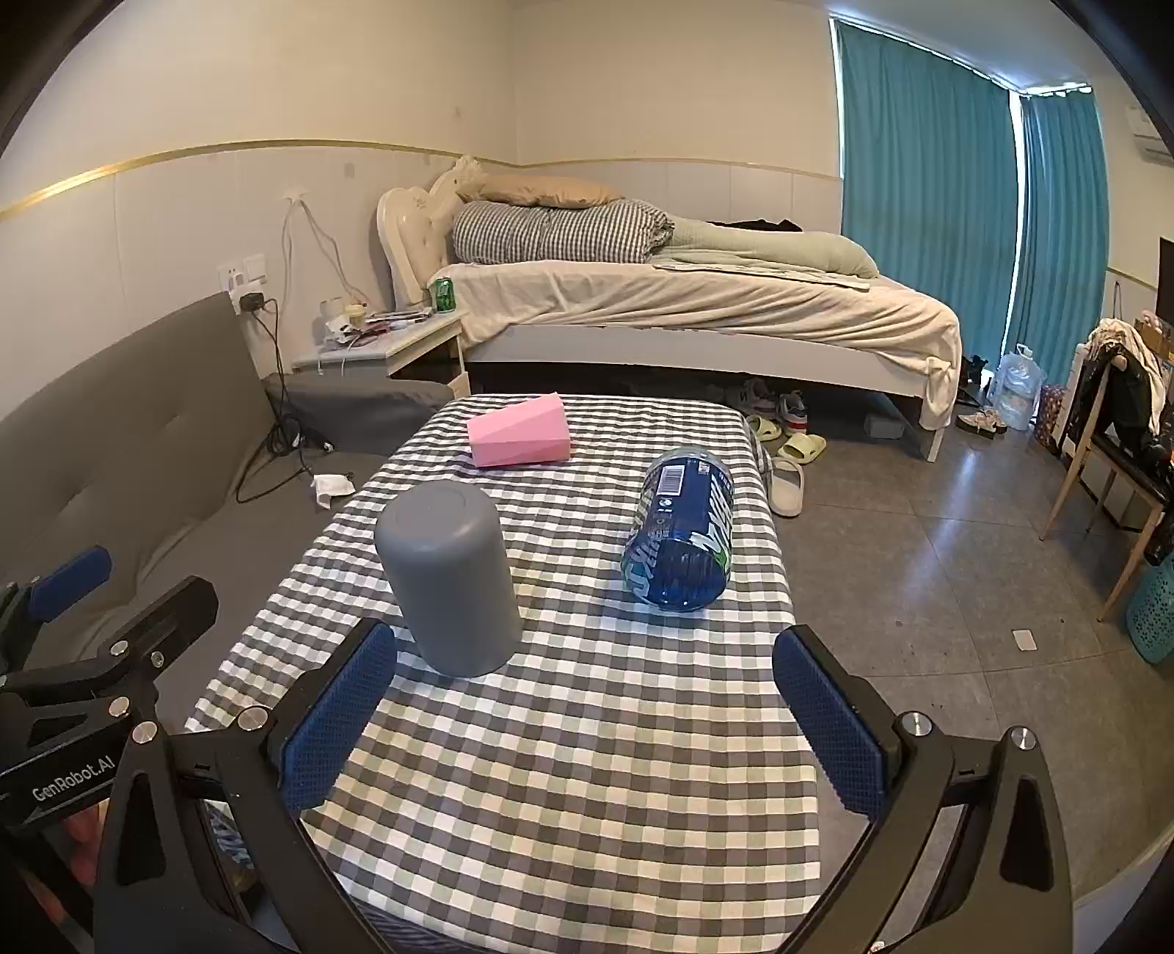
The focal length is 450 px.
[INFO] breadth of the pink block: 2 inches
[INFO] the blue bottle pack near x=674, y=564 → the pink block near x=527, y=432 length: 9 inches
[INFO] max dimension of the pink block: 4 inches
